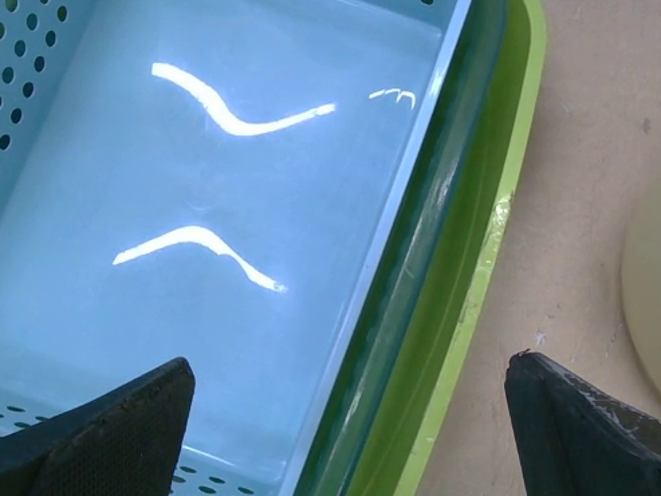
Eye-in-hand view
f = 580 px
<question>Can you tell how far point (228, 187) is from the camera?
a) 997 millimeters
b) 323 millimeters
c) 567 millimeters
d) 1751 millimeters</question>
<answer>b</answer>
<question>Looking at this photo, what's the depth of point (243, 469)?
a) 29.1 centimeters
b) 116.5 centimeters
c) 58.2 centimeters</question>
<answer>a</answer>
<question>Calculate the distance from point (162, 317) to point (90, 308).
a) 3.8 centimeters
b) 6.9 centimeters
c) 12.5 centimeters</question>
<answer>a</answer>
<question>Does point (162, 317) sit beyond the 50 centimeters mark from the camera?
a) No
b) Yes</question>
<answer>a</answer>
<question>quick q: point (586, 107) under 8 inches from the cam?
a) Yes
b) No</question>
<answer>b</answer>
